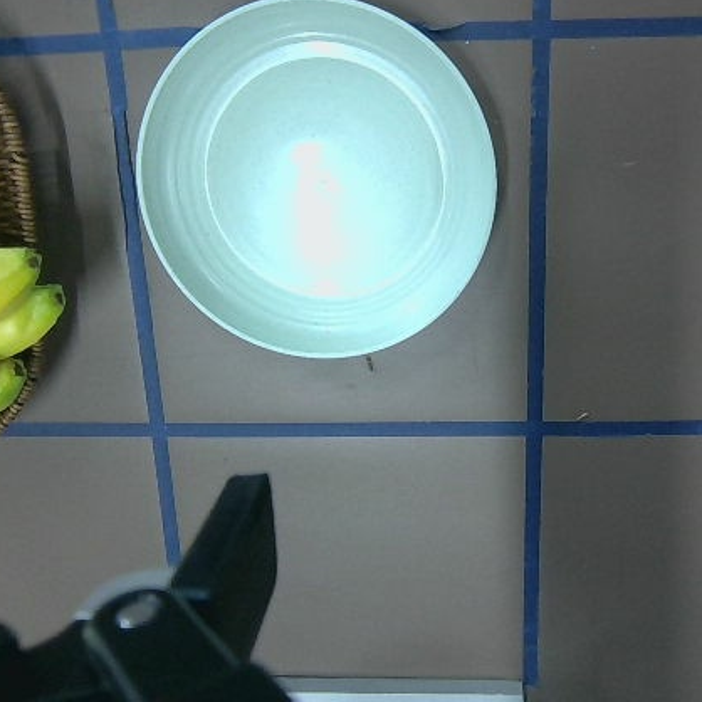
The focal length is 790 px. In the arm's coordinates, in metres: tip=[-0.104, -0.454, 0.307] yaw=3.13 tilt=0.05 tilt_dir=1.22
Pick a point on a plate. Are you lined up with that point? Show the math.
Plate: pixel (316, 185)
Spot straight below the gripper: (492, 236)
Gap right in the picture ~ -0.099 m
Gap up in the picture ~ 0.028 m
Picture right, in the arm's axes = (cos(yaw), sin(yaw)) = (cos(3.13), sin(3.13)) = (-1.000, 0.012)
Picture up, in the arm's axes = (-sin(yaw), cos(yaw)) = (-0.012, -1.000)
Move = gap right * picture right + gap up * picture up = -0.099 * (-1.000, 0.012) + 0.028 * (-0.012, -1.000) = (0.099, -0.029) m
Target = tip + move = (-0.104, -0.454) + (0.099, -0.029) = (-0.005, -0.483) m
Distance to move = sqrt(0.099**2 + (-0.029)**2) = 0.103 m
Lined up (within 0.02 m)? 0.103 >= 0.02, so no
